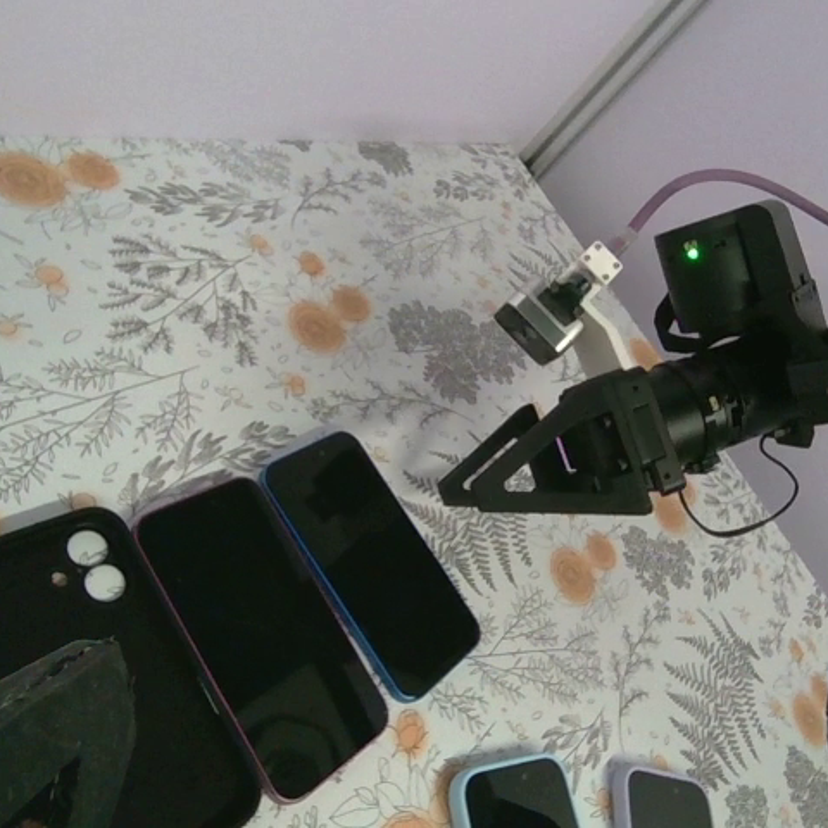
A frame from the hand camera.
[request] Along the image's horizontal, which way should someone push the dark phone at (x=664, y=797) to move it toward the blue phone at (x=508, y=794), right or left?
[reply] left
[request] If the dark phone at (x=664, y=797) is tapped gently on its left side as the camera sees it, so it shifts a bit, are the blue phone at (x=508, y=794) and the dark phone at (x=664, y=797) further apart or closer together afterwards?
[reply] further apart
